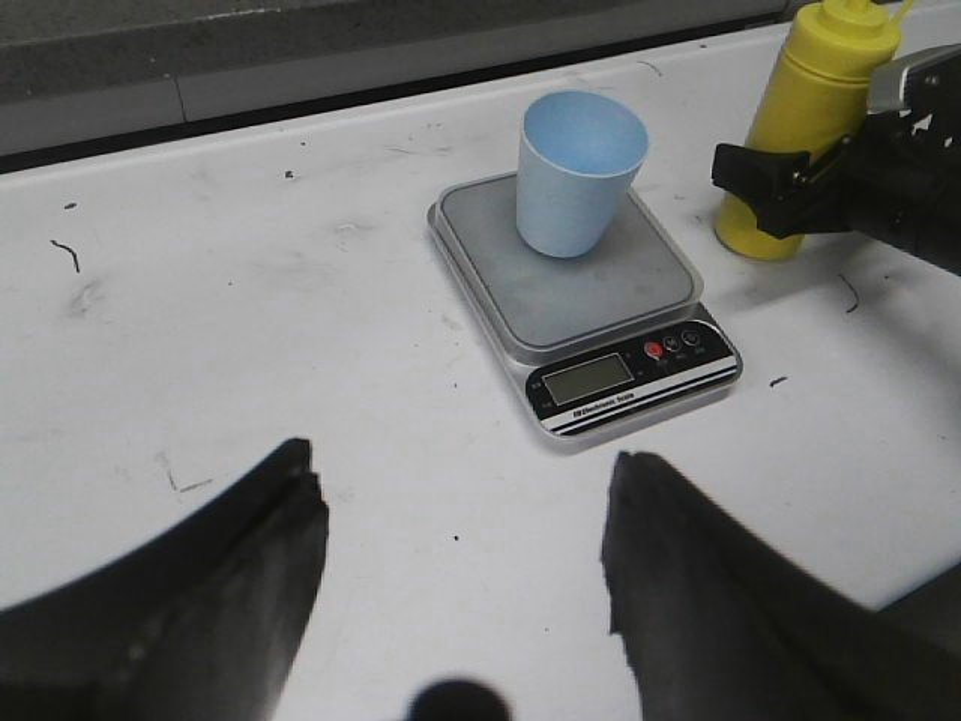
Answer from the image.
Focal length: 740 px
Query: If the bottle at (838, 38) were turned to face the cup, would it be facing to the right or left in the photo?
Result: Left
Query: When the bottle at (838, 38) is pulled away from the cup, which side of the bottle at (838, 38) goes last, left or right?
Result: Left
